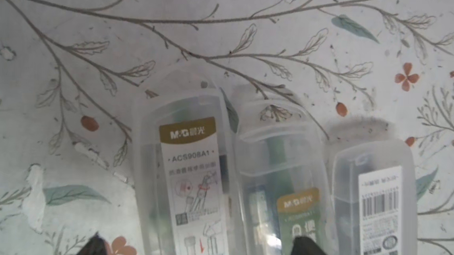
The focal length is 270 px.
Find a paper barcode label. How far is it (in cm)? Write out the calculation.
Pixel: (377, 204)
Opposite edges: (362, 208), (398, 198)
Apparent size = √((398 − 362)² + (208 − 198)²) = 37 px
True size ≈ 2.0 cm
Depth = focal length × true size / apparent size = 270 × 2.0 / 37 = 14.6 cm
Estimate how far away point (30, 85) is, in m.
0.118
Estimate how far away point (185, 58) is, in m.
0.127
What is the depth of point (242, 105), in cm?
13.4
